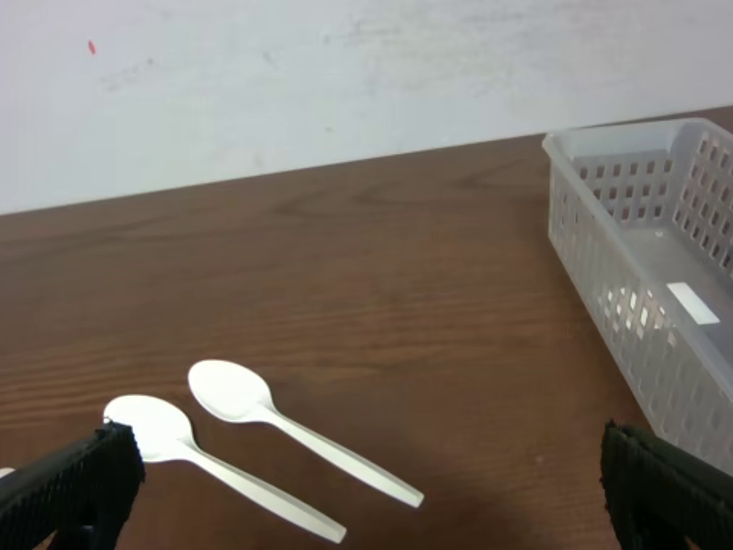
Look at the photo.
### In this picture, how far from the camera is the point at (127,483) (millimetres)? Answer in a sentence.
The point at (127,483) sits 93 millimetres from the camera.

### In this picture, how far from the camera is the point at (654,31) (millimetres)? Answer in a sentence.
The point at (654,31) sits 558 millimetres from the camera.

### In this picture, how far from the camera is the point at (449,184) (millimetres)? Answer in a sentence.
The point at (449,184) sits 534 millimetres from the camera.

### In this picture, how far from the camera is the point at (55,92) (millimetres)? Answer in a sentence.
The point at (55,92) sits 519 millimetres from the camera.

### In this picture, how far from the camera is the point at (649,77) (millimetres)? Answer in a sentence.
The point at (649,77) sits 589 millimetres from the camera.

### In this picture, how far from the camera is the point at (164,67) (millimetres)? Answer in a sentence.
The point at (164,67) sits 515 millimetres from the camera.

